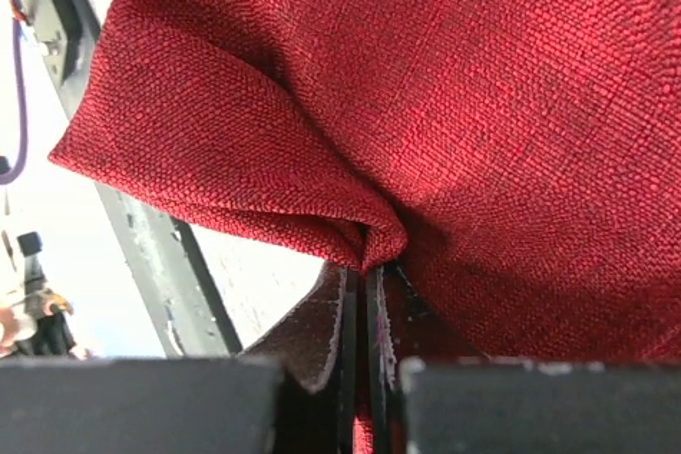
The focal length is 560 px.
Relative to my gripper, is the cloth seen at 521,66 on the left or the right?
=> right
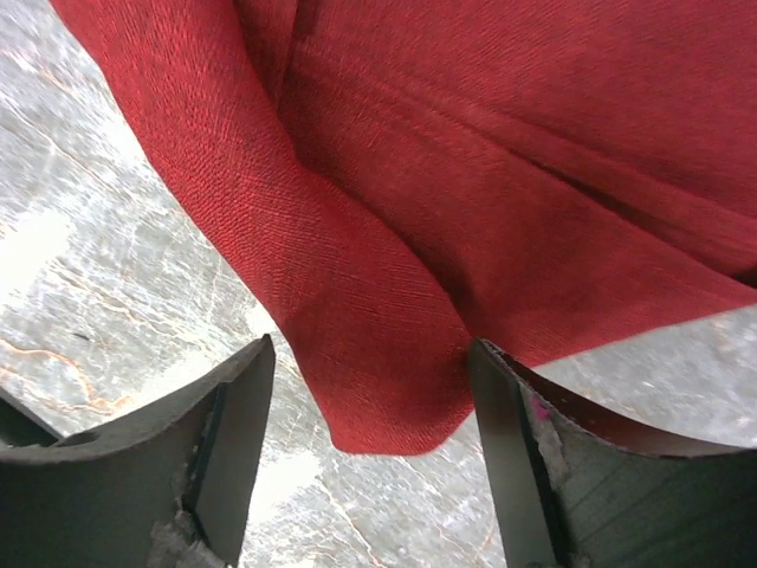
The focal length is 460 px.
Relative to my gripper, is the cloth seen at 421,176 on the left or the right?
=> right
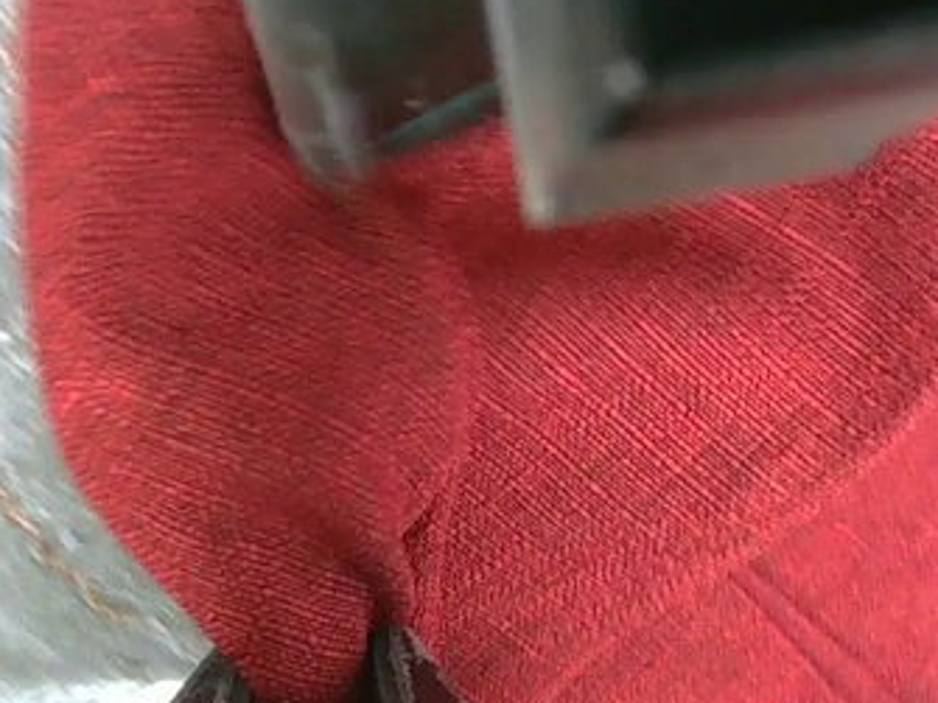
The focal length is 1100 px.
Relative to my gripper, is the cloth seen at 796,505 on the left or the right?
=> right
